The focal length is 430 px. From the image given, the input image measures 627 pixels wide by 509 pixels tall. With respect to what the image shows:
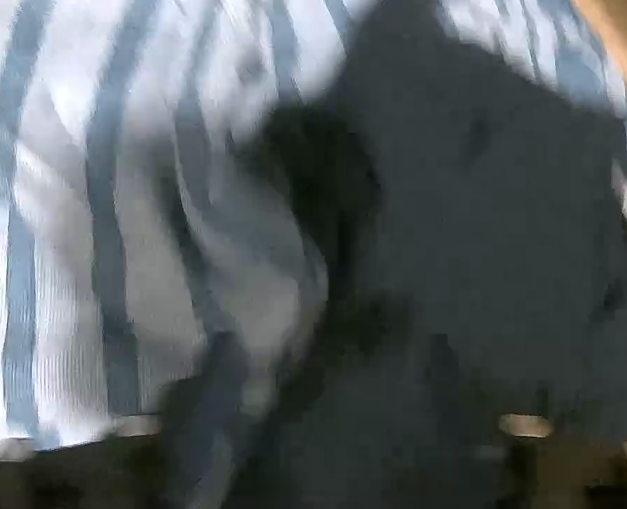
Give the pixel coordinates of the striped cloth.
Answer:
(56, 137)

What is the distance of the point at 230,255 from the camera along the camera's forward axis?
22.9 cm

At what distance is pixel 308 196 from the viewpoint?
0.820 ft

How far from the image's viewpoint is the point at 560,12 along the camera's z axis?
1.084ft

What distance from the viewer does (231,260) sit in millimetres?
229

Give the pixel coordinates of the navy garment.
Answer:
(475, 207)

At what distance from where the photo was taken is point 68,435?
0.182 meters

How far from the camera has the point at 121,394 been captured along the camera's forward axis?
199mm

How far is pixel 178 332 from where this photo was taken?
217 millimetres
